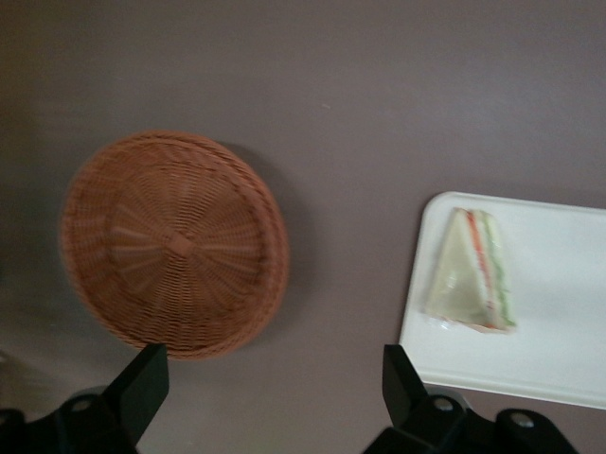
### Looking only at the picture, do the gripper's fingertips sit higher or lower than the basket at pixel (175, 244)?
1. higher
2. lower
2

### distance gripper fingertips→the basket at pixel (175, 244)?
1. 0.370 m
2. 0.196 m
1

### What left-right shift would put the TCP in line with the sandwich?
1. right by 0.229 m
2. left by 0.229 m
1

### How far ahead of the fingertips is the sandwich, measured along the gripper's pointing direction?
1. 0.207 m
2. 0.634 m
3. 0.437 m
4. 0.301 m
4

